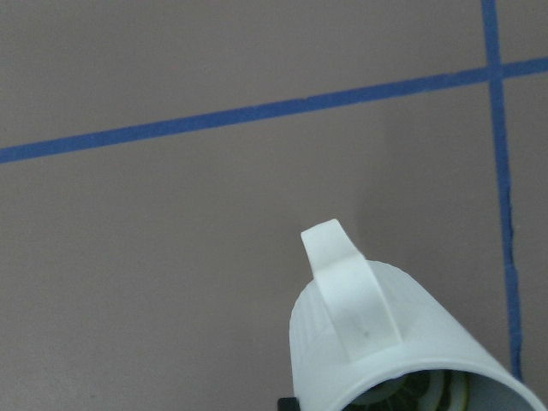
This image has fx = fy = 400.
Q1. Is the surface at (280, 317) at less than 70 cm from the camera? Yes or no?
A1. Yes.

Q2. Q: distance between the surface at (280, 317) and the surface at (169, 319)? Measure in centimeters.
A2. 7.9 cm.

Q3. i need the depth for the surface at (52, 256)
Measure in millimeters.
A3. 280 mm.

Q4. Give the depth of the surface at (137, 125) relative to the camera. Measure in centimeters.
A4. 27.1 cm.

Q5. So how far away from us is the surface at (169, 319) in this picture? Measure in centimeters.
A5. 28.6 cm.

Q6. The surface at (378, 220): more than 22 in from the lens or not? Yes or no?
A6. No.

